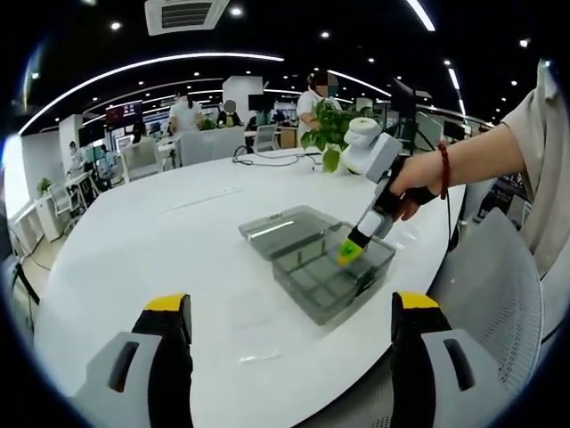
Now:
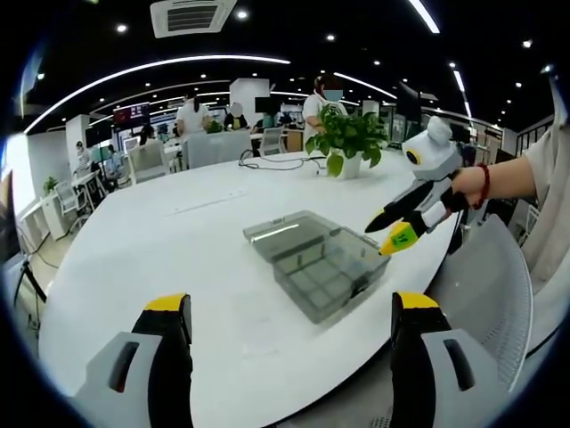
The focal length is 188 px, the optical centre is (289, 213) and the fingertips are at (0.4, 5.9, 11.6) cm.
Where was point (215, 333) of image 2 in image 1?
[213, 337]
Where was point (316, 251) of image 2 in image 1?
[316, 248]
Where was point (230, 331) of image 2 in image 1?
[228, 334]
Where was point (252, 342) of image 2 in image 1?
[251, 345]
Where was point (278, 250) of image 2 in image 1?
[277, 247]
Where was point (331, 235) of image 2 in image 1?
[332, 231]
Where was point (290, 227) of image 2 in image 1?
[288, 223]
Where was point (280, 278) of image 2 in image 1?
[280, 276]
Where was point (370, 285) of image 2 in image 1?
[374, 283]
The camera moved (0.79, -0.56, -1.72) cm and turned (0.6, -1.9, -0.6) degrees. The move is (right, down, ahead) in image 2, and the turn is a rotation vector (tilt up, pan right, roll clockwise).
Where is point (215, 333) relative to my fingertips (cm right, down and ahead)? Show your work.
Match in image 1: (213, 337)
Lens distortion: too large to triangulate
Estimated depth ≈ 19.7 cm
Right of the camera ≈ -9.7 cm
Down from the camera ≈ 15.9 cm
From the fingertips = (right, down, depth) − fingertips = (-9.7, 15.9, 19.7) − (0.4, 5.9, 11.6) = (-10.1, 10.0, 8.1) cm
Between the fingers? no
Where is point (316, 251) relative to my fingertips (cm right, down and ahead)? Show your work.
Match in image 1: (316, 248)
Lens distortion: small
Without the rotation = (316, 248) rotated by (-0.6, 1.9, 0.6) degrees = (322, 251)
Disparity in x = 322 − 316 = 6 px, too small to triangulate
Estimated depth ≈ 32.7 cm
Right of the camera ≈ 4.8 cm
Down from the camera ≈ 6.8 cm
From the fingertips = (right, down, depth) − fingertips = (4.8, 6.8, 32.7) − (0.4, 5.9, 11.6) = (4.4, 0.9, 21.1) cm
Between the fingers? no
